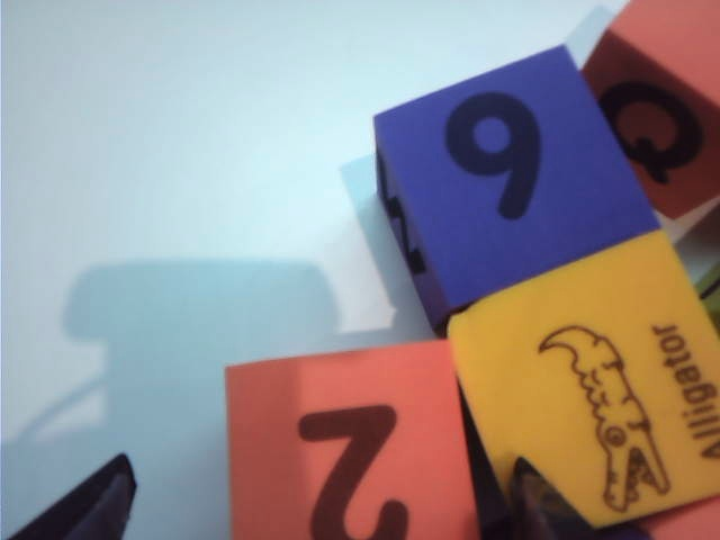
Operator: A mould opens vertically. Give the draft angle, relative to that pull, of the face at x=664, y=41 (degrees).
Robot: ~88°
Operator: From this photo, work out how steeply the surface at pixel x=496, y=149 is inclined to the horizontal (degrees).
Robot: ~0°
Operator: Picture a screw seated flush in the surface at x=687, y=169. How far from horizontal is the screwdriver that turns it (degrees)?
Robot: ~1°
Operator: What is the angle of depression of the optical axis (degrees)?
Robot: ~77°
